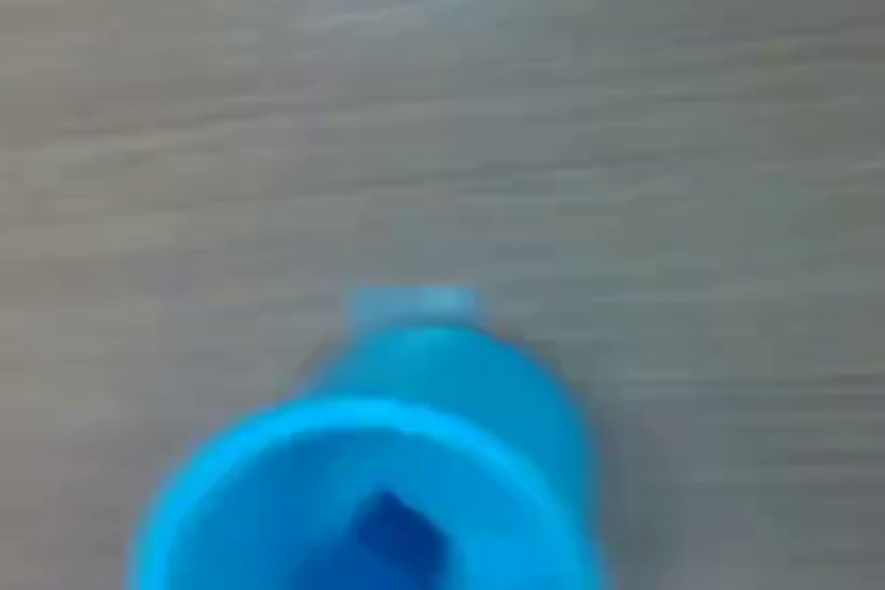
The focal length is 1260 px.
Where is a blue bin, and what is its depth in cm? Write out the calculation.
Location: (435, 418)
Endpoints: (142, 531), (593, 531)
Size in the image = 593 - 142 = 451 px
True size: about 9.5 cm
Depth = focal length * true size / size in the image = 1260 * 9.5 / 451 = 26.5 cm
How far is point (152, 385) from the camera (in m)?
0.339
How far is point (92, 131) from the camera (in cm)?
31.9
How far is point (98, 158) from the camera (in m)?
0.321
